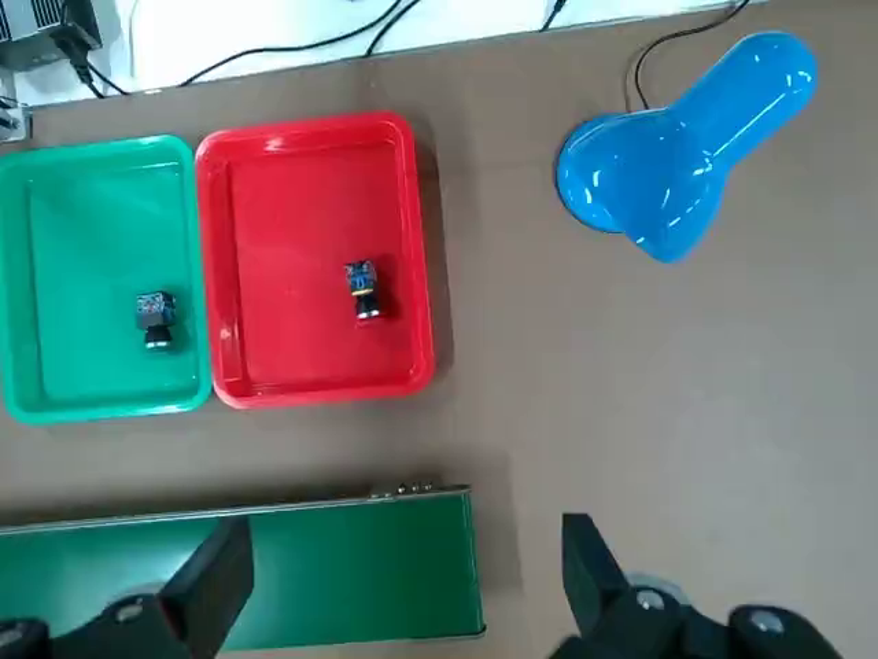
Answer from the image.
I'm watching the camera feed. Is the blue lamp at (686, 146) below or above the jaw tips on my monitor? above
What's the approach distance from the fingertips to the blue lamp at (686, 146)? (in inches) 7.2
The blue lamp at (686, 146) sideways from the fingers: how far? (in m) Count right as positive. 0.156
